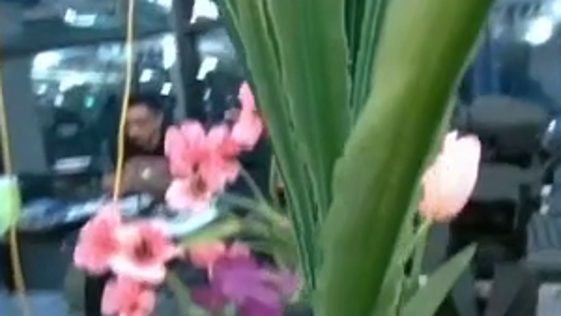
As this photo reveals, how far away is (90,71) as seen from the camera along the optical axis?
374.9 centimetres

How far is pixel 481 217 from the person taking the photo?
0.465 meters

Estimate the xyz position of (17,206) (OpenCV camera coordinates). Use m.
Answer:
(-1.046, 0.196, 2.384)

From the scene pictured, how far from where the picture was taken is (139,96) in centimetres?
371.6

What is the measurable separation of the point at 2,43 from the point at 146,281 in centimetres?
394.6

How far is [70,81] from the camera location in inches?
148.50

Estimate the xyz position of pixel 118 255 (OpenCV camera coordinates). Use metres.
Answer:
(-0.078, 0.047, 0.288)

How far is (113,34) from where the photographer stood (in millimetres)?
3712

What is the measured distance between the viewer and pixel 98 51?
147.02 inches

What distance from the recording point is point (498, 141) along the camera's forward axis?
0.484 metres

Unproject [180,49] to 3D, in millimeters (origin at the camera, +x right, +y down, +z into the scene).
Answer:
(-592, -629, 3666)

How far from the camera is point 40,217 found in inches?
94.24

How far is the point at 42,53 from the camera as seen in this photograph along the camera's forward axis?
12.391ft
